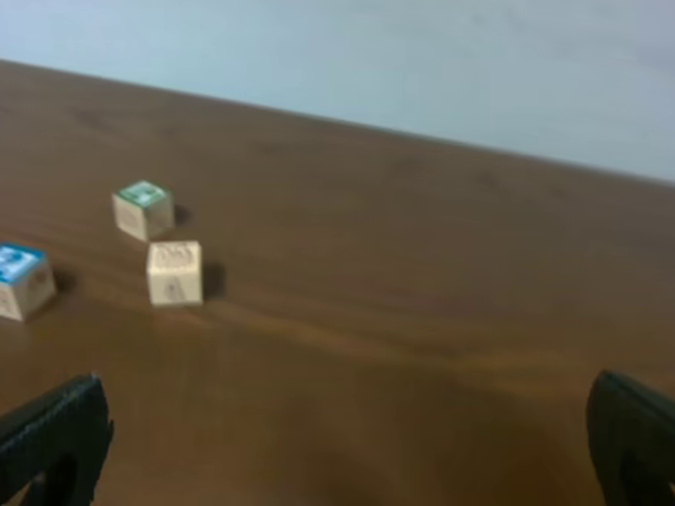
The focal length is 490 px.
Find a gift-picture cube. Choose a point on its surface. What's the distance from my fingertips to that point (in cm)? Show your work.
Where the fingertips would meet: at (338, 411), depth ≈ 9.5 cm
Gift-picture cube: at (12, 279), depth ≈ 27.2 cm
Forward = object depth − fingertip depth = 27.2 − 9.5 = 17.7 cm
Right of the fingertips ≈ -18.2 cm
Down from the fingertips ≈ -0.8 cm
Distance = √(forward² + right² + down²) = √(17.7² + (-18.2)² + (-0.8)²) = 25.4 cm
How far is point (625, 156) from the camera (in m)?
0.576
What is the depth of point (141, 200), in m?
0.348
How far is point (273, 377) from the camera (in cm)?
27.8
